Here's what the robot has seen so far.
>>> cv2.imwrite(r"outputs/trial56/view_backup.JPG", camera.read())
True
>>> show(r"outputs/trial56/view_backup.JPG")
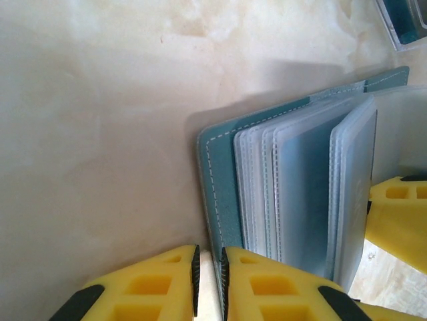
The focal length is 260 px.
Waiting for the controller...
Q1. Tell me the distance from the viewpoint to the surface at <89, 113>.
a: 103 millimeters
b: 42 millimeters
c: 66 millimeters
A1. c

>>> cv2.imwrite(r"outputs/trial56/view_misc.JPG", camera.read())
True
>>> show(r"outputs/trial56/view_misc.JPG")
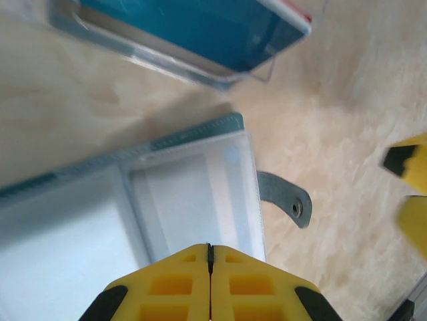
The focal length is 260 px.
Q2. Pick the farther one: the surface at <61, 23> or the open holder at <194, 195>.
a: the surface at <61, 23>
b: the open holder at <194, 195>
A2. b

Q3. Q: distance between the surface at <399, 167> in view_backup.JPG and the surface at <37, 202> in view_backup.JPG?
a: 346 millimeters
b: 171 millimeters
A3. b

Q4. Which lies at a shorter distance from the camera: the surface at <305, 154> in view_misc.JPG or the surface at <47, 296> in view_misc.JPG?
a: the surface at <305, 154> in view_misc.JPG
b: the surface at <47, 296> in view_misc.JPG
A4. b

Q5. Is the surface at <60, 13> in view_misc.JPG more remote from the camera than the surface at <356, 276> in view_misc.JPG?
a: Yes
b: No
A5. b

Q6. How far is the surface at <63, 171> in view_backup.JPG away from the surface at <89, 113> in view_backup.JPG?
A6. 16 millimeters

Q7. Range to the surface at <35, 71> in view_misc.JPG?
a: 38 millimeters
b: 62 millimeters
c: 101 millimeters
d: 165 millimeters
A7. c

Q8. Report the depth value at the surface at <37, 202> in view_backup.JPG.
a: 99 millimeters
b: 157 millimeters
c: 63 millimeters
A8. c

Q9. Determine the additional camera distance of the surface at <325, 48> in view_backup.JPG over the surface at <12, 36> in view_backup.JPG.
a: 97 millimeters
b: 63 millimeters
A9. b

